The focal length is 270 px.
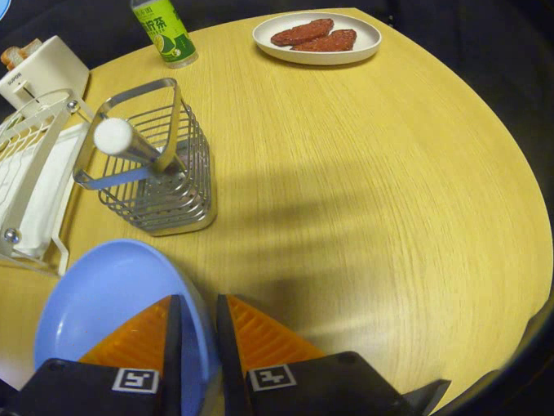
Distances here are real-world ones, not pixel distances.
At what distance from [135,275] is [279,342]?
5.25 inches

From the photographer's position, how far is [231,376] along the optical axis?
0.076m

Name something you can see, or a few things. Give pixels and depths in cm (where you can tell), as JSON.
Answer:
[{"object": "spoon", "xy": [130, 145]}, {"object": "wire basket", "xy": [159, 166]}, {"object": "white box-like appliance", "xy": [41, 72], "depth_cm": 25.1}, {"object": "white dish", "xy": [316, 38], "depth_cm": 32.8}, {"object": "blue plate", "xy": [110, 305], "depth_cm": 16.9}, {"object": "rack", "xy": [4, 190], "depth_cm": 27.7}]

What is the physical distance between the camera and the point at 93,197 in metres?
0.249

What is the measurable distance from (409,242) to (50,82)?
0.550m

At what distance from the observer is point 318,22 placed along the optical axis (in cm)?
35.2

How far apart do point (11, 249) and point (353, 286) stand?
0.272 meters

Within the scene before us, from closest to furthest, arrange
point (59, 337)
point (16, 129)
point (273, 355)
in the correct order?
point (273, 355)
point (59, 337)
point (16, 129)

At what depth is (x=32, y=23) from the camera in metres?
0.278

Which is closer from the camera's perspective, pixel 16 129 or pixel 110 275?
pixel 110 275

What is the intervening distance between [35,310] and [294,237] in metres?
0.281

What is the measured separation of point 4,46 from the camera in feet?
0.930

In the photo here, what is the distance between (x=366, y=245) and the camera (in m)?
0.193

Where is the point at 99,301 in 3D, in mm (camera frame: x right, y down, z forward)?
(-137, 93, 170)

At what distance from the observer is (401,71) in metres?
0.288

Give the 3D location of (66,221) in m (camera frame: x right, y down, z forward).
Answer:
(-0.236, 0.021, 0.235)

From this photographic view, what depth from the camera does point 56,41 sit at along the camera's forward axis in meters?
0.294

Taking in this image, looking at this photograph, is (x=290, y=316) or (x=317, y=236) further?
(x=317, y=236)
